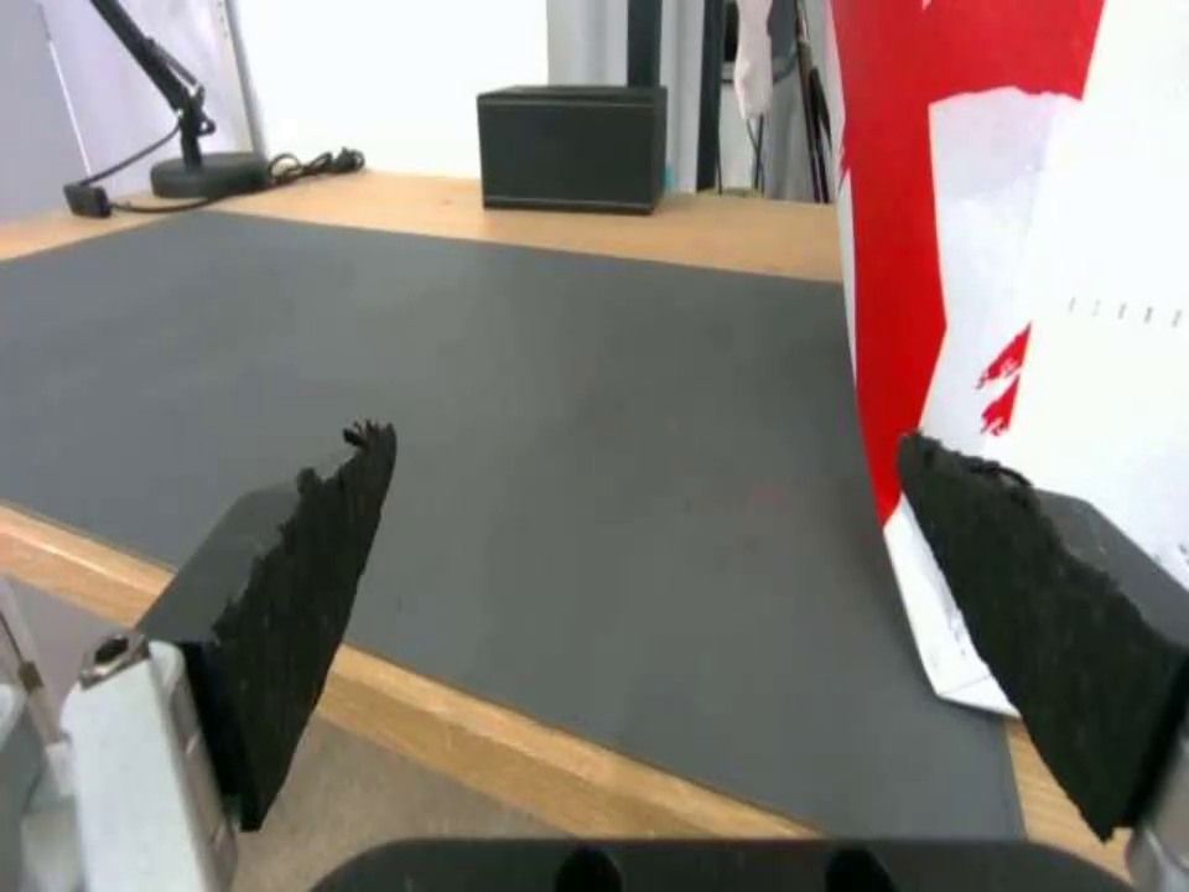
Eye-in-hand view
Input: Camera distance of the black box at pixel 559,146?
[a] 68.3 cm
[b] 183.4 cm
[c] 111.9 cm
Output: [a] 68.3 cm
Input: Looking at this picture, how long is the black box at pixel 559,146?
[a] 92.6 cm
[b] 20.9 cm
[c] 56.4 cm
[d] 34.4 cm
Output: [b] 20.9 cm
